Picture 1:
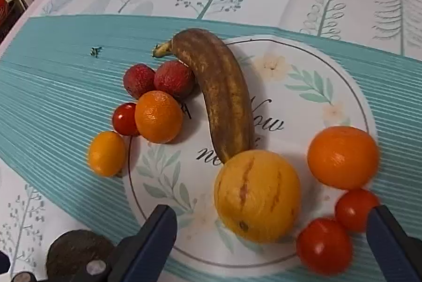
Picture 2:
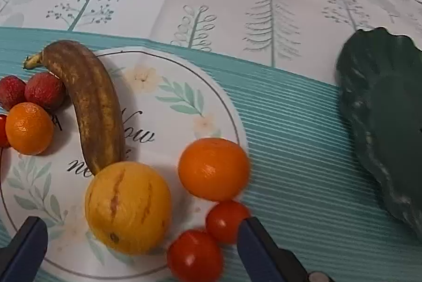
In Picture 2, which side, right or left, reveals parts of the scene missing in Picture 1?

right

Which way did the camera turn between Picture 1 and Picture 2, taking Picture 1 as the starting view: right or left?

right

